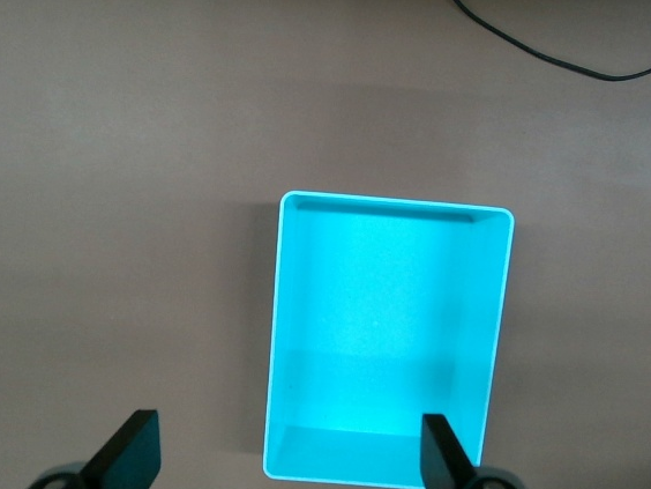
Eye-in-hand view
The spot at pixel 45,256 is at a depth of five hundred seventy-one millimetres.
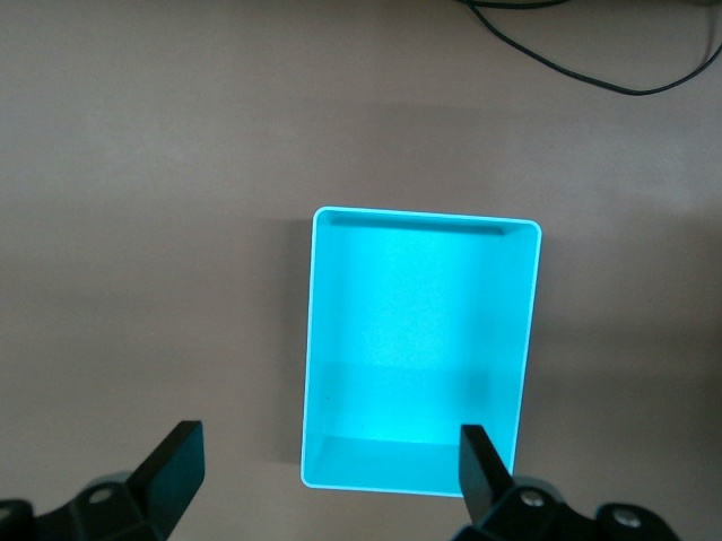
The spot at pixel 623,461 is at a depth of five hundred ninety-one millimetres.
